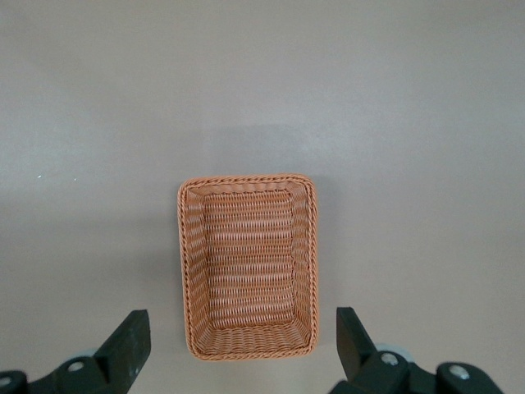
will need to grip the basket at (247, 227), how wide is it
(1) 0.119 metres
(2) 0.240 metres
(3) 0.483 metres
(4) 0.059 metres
(2)
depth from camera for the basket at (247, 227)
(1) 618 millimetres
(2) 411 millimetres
(1)
